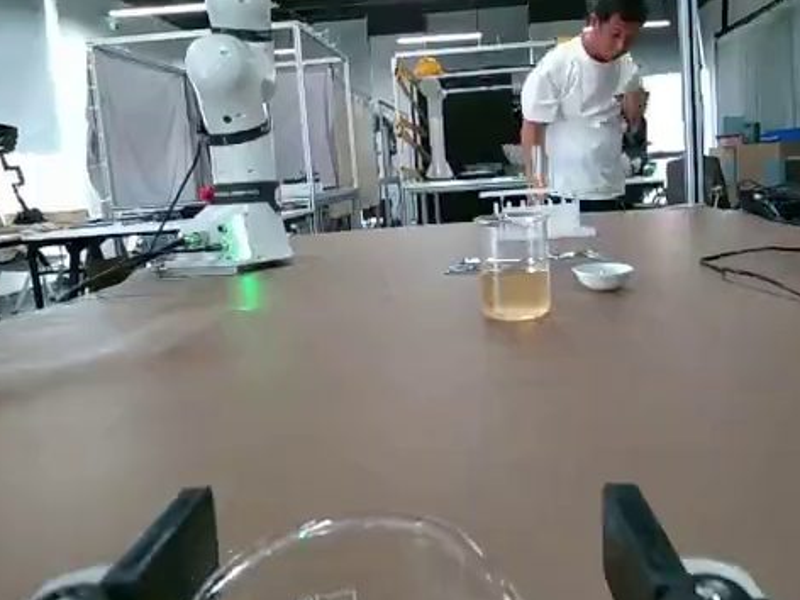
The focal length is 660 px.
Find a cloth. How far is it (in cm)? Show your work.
Location: (572, 94)
Endpoints: (522, 109), (623, 125)
Size in pixels = √((623 − 522)² + (125 − 109)²) = 102 px
Actual size ≈ 35.8 cm
Depth = focal length × actual size ÷ size in pixels = 660 × 35.8 ÷ 102 = 231.6 cm
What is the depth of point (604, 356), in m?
0.515
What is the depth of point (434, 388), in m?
0.465
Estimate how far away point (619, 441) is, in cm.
35.8
